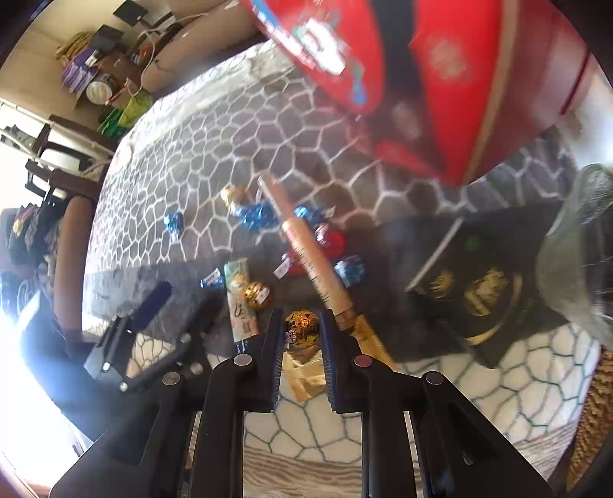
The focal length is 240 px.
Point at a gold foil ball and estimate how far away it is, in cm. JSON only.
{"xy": [303, 324], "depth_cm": 11.7}
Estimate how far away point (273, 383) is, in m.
0.069
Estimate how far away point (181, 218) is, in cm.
24.2
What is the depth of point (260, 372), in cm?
7.3
